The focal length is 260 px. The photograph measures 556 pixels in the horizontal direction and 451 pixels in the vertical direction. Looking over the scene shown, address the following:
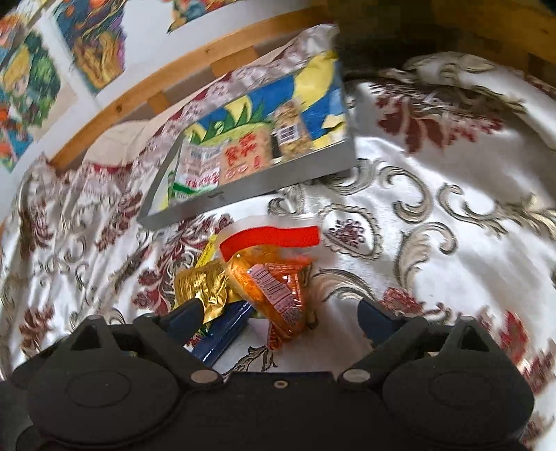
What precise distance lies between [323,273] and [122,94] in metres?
0.70

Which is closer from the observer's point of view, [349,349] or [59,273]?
[349,349]

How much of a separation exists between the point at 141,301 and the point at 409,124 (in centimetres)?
36.4

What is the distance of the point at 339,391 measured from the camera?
5.2 centimetres

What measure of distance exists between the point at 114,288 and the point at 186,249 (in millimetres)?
147

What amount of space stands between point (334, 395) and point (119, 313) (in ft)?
1.07

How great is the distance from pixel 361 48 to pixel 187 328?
335 mm

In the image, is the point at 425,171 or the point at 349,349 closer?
the point at 349,349

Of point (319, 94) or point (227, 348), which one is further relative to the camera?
point (319, 94)

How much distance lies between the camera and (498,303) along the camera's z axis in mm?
131

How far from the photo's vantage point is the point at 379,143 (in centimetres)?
27.2

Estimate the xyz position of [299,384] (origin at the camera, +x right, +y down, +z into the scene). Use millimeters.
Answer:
(4, 34, 55)

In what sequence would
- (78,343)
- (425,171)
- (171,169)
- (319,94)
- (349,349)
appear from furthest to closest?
(171,169)
(319,94)
(425,171)
(349,349)
(78,343)

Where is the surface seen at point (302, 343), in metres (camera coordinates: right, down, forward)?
(0.016, 0.080, 0.188)

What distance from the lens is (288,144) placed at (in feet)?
0.90

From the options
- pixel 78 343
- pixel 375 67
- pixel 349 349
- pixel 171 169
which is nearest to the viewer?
pixel 78 343

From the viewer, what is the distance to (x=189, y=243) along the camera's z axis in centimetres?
29.4

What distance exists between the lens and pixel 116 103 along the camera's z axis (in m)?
0.53

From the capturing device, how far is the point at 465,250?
0.575 ft

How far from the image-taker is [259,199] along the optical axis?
30.2cm

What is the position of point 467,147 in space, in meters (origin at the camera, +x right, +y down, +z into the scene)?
(0.159, -0.079, 0.171)

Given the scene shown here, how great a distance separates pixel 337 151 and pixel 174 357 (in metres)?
0.23

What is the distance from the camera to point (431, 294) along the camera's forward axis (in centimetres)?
17.5
